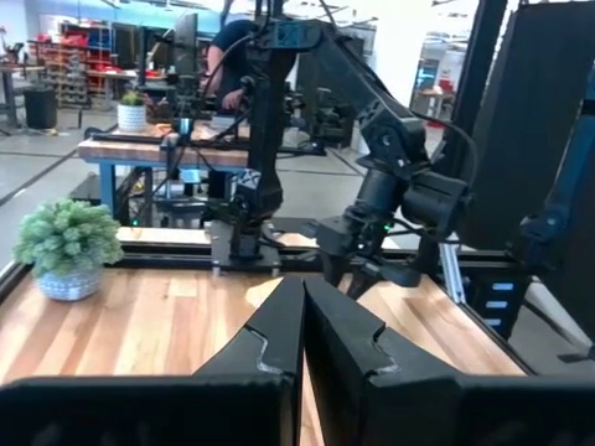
(1) From the spot at pixel (x=419, y=264), how far is the spot at pixel (x=507, y=65), in feet? Digits only.
Solution: 8.7
(2) Which has the larger depth value, the spot at pixel (x=507, y=65) or the spot at pixel (x=277, y=146)?
Solution: spot at pixel (x=507, y=65)
(3) Which lies at a shorter distance from the camera: the spot at pixel (x=166, y=217) or the spot at pixel (x=51, y=72)?
Solution: spot at pixel (x=166, y=217)
(4) Could you estimate how far the spot at pixel (x=155, y=113) is from the camera, in feet? Digits only.
Solution: 7.1
